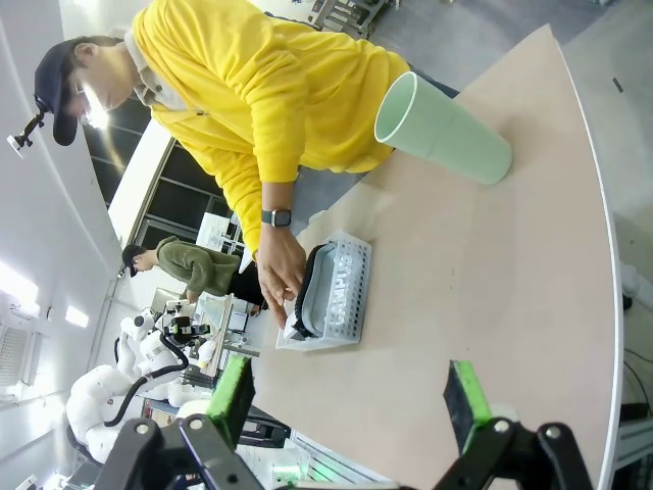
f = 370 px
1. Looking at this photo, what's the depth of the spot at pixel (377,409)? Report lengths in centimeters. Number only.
51.5
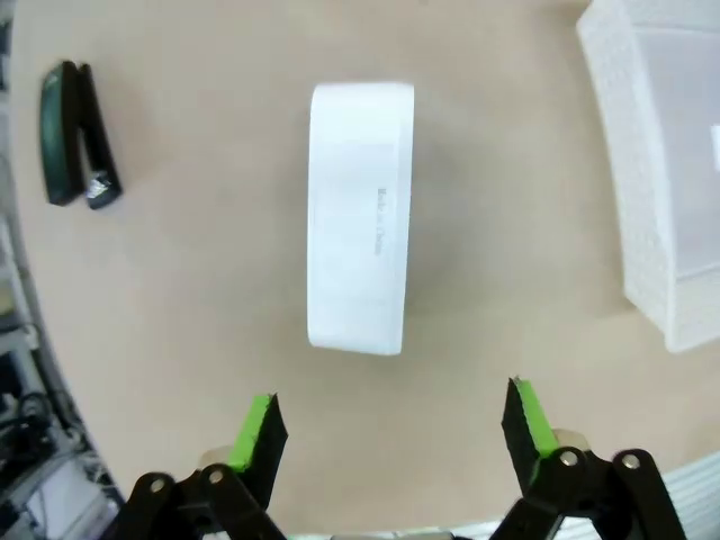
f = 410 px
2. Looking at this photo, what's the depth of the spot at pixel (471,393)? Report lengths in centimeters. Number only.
27.5
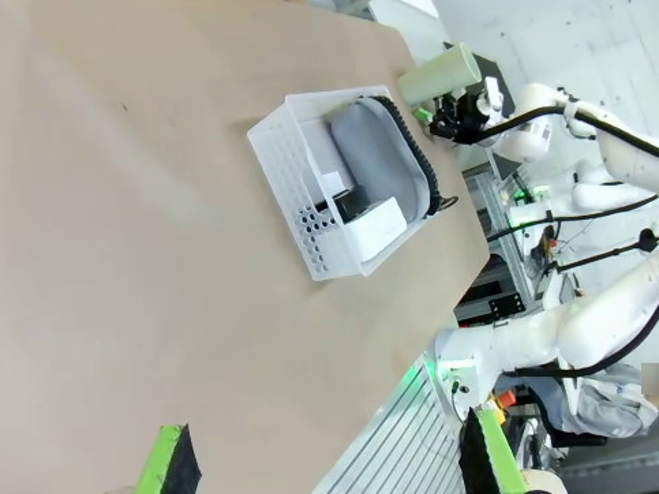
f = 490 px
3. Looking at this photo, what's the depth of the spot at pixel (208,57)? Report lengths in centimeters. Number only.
54.3
